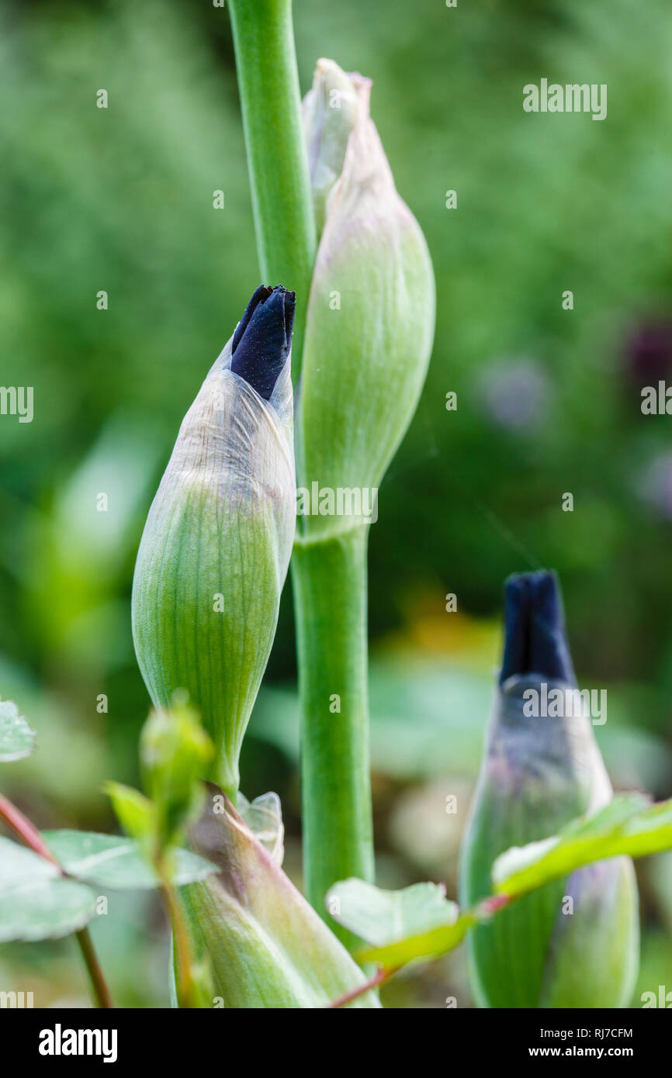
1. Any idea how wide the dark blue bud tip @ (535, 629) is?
0.008 m
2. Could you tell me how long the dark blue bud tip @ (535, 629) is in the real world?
0.014 m
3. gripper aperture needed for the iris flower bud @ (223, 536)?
0.016 m
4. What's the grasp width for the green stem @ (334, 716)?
0.009 m
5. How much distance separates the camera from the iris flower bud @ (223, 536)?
0.178 m
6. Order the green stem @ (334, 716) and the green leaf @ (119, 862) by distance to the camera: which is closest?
The green leaf
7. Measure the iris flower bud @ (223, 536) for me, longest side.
0.056 m
